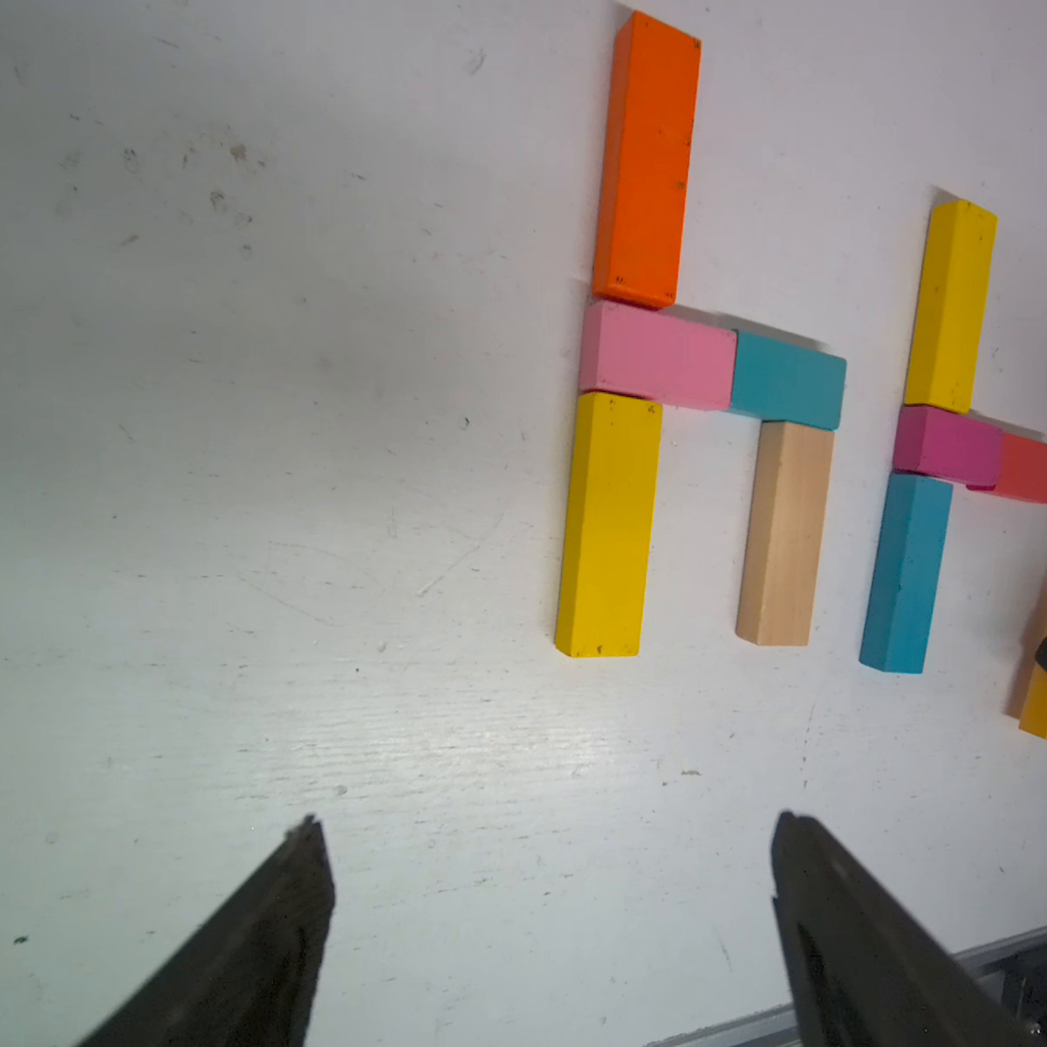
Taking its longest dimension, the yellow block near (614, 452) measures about 3.5 in.
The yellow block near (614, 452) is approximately 1.2 in in width.
